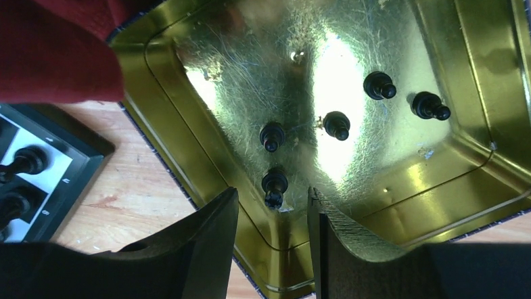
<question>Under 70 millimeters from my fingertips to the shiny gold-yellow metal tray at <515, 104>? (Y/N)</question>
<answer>N</answer>
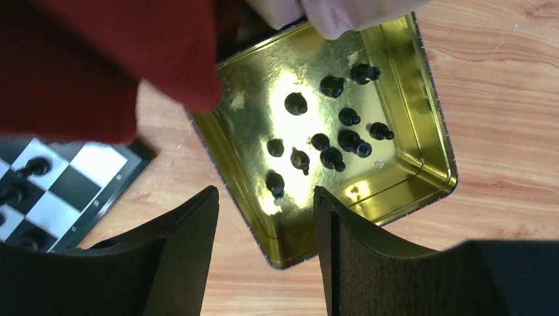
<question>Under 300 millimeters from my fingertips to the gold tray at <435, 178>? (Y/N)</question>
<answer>Y</answer>
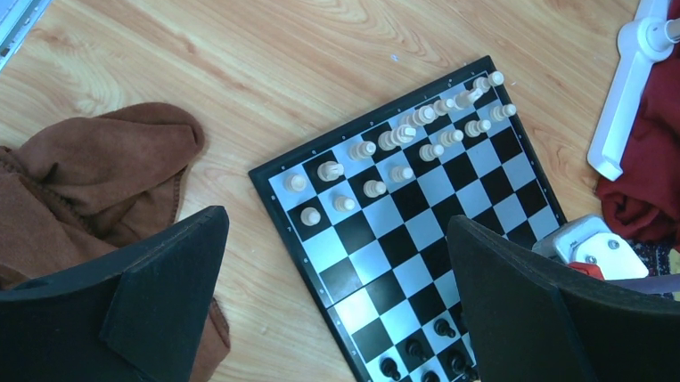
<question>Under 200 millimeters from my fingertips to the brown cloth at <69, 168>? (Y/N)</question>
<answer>N</answer>
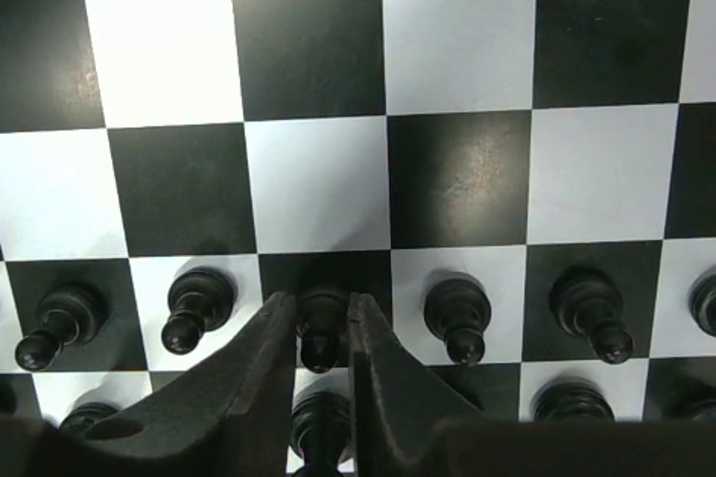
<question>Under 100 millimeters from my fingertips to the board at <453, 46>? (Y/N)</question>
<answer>Y</answer>
